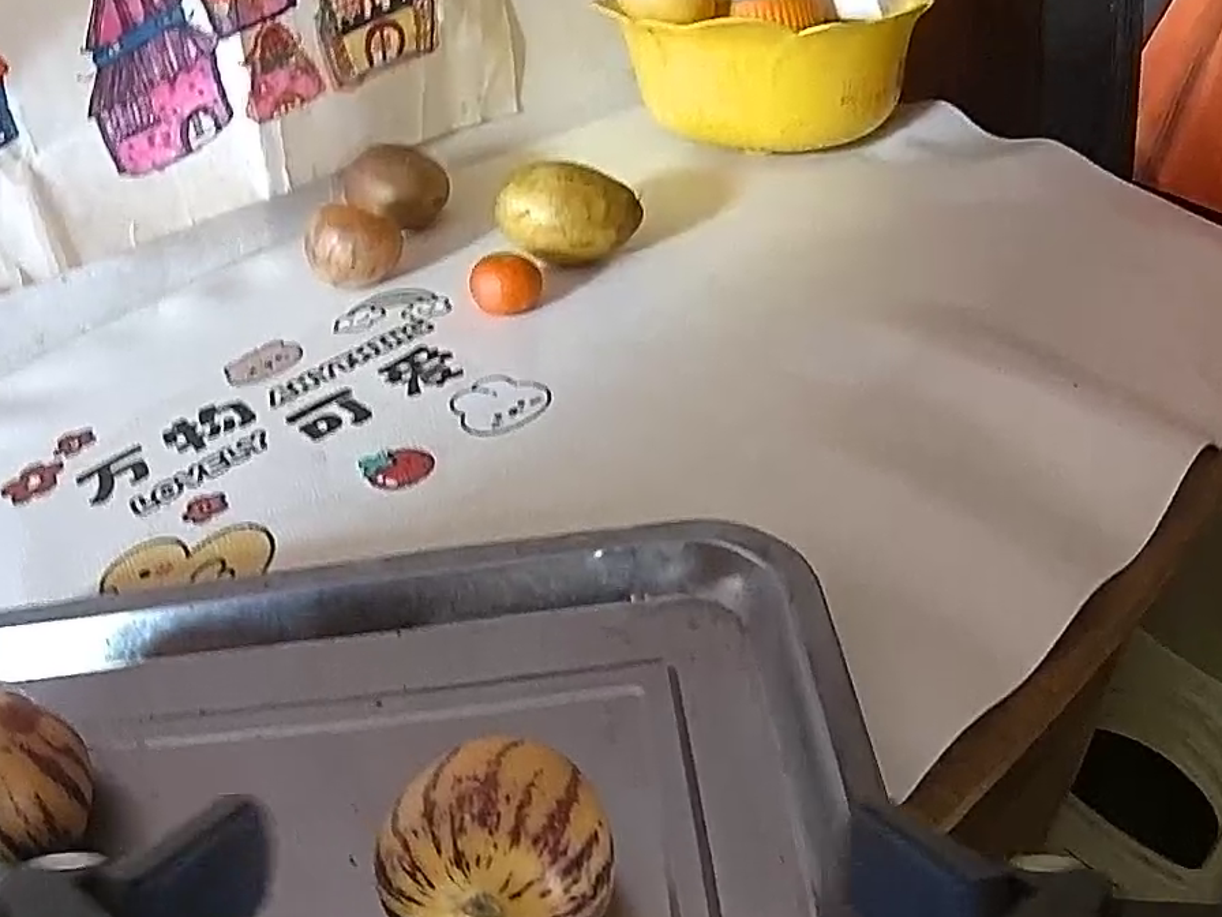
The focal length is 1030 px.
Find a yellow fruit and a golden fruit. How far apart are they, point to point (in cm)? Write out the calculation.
Yellow fruit: at (563, 213), depth ~ 47.9 cm
Golden fruit: at (495, 853), depth ~ 20.4 cm
Offset in the image plane ~ 23.1 cm
Depth offset = 47.9 - 20.4 = 27.5 cm
Straight-line distance = sqrt(offset in the image plane**2 + depth offset**2) = sqrt(23.1**2 + 27.5**2) = 35.9 cm
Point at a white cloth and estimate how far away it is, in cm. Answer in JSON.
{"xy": [936, 354], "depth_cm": 41.0}
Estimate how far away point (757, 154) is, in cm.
59.5
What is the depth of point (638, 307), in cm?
46.9
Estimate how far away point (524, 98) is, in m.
0.64
